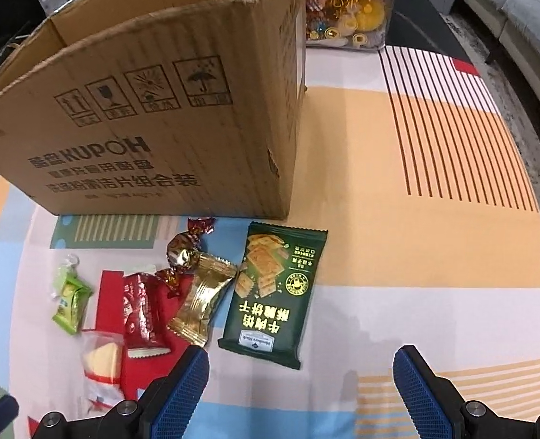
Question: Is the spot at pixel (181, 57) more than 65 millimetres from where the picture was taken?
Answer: yes

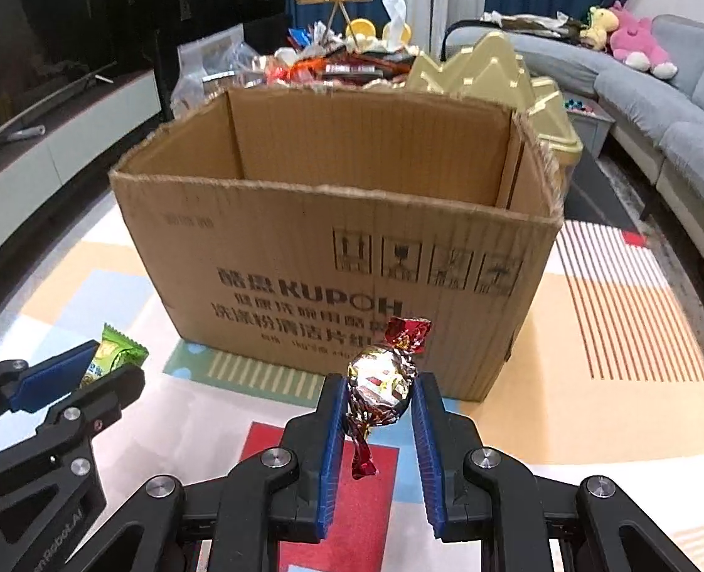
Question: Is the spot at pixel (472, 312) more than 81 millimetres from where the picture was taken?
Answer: yes

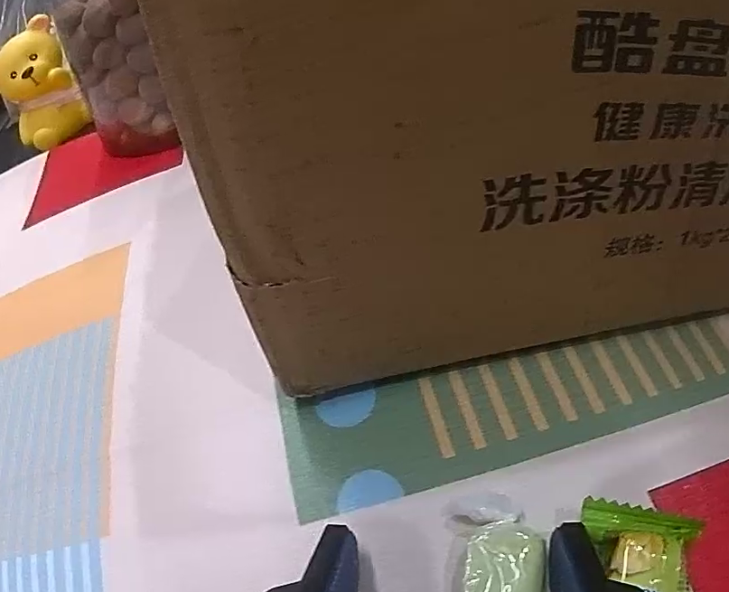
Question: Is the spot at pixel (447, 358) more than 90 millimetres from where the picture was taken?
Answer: yes

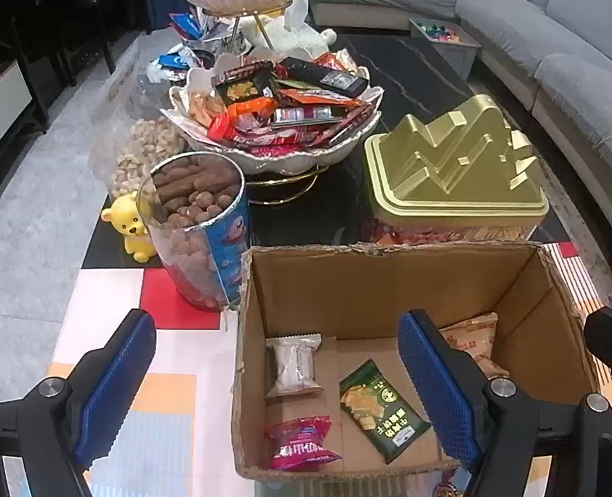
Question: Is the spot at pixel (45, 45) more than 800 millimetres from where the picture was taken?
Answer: yes

